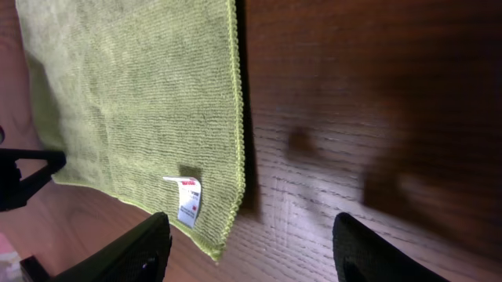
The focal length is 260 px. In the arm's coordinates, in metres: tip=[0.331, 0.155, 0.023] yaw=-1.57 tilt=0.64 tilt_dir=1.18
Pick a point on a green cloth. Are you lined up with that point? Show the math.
Green cloth: at (133, 59)
Going straight down, the gripper lands at: (290, 200)
Gap right in the image ≈ -0.121 m
Gap up in the image ≈ 0.073 m
Image right, in the arm's axes = (cos(yaw), sin(yaw)) = (cos(-1.57), sin(-1.57)) = (0.001, -1.000)
Image up, in the arm's axes = (-sin(yaw), cos(yaw)) = (1.000, 0.001)
Move = gap right × image right + gap up × image up = -0.121 × (0.001, -1.000) + 0.073 × (1.000, 0.001) = (0.073, 0.121) m
New position = tip + move = (0.331, 0.155) + (0.073, 0.121) = (0.404, 0.276) m
Distance to move = √(0.073² + 0.121²) = 0.141 m
Lined up (within 0.02 m)? 0.141 ≥ 0.02, so no
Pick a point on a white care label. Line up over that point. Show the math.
White care label: at (189, 184)
Going straight down, the gripper lands at: (290, 200)
Gap right in the image ≈ -0.069 m
Gap up in the image ≈ -0.007 m, after correcting for the viewing angle (in raw pixels, the point is above the landing spot)
Image right, in the arm's axes = (cos(yaw), sin(yaw)) = (cos(-1.57), sin(-1.57)) = (0.001, -1.000)
Image up, in the arm's axes = (-sin(yaw), cos(yaw)) = (1.000, 0.001)
Move = gap right × image right + gap up × image up = -0.069 × (0.001, -1.000) + (-0.007) × (1.000, 0.001) = (-0.007, 0.069) m
New position = tip + move = (0.331, 0.155) + (-0.007, 0.069) = (0.324, 0.224) m
Distance to move = √((-0.007)² + 0.069²) = 0.069 m
Lined up before the move (within 0.02 m)? 0.069 ≥ 0.02, so no
